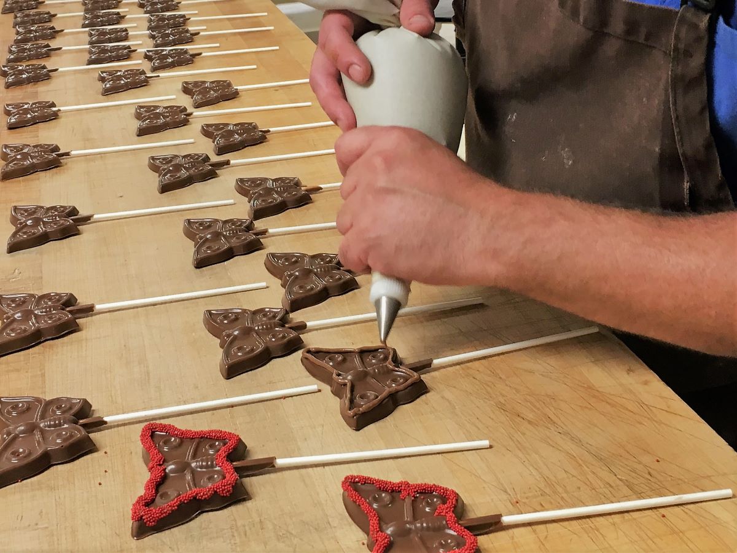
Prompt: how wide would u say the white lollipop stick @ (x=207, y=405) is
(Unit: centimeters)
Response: 0.4 cm

